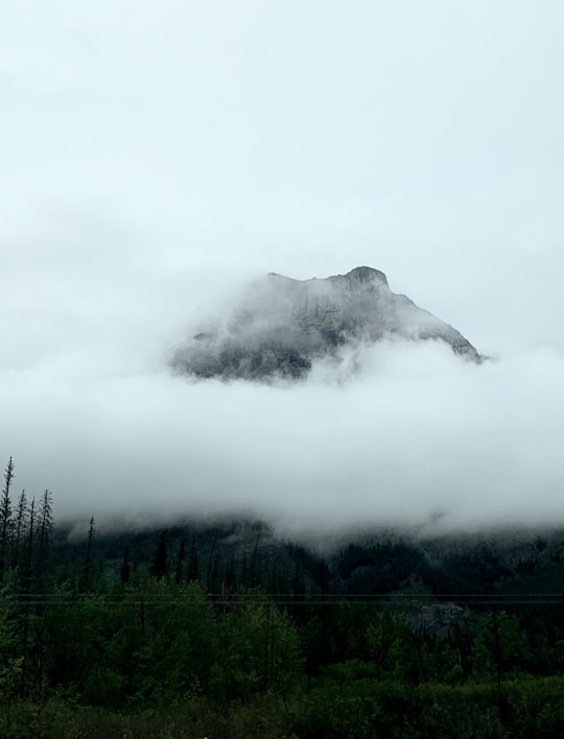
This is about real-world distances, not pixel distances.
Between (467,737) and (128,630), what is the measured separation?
3808 cm

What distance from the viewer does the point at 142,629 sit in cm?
7719

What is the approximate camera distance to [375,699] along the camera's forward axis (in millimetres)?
61312

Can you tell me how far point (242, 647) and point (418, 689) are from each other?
71.2ft

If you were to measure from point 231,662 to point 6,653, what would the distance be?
2363cm

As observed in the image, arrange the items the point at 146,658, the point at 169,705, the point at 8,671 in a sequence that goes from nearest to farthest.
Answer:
the point at 8,671 < the point at 169,705 < the point at 146,658

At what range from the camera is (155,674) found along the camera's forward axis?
7312 cm

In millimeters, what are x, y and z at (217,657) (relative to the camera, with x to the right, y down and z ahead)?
(-7195, 32232, 78812)

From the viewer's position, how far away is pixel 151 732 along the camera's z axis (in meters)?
51.4

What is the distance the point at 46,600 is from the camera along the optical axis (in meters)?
79.8

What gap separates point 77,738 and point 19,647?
28.3 metres

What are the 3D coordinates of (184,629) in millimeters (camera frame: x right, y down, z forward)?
(-11095, 29607, 79938)

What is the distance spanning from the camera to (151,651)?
2901 inches

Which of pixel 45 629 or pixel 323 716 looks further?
pixel 45 629

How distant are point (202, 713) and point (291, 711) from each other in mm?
7401

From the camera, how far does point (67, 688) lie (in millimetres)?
72250

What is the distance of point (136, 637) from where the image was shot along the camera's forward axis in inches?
3068

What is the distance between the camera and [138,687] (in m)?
71.9

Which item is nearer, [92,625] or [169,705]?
[169,705]

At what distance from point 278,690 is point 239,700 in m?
7.59

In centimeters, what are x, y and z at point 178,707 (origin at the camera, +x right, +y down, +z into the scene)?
(-878, 2854, 5944)

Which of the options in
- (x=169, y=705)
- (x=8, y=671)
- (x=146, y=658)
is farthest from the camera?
(x=146, y=658)

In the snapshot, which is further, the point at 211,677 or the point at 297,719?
the point at 211,677
